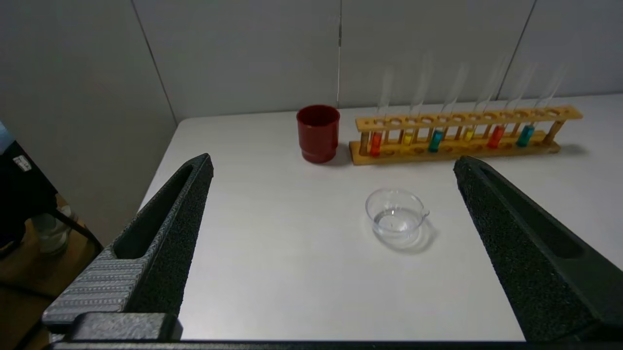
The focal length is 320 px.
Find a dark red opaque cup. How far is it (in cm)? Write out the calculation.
Location: (317, 117)
Edges: (318, 105), (318, 163)
Span in the image = 163 - 105 = 58 px
True span ≈ 11.4 cm
Distance from the camera = focal length × true span / span in the image = 320 × 11.4 / 58 = 62.9 cm
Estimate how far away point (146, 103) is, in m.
0.74
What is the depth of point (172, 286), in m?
0.09
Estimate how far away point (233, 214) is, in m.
0.53
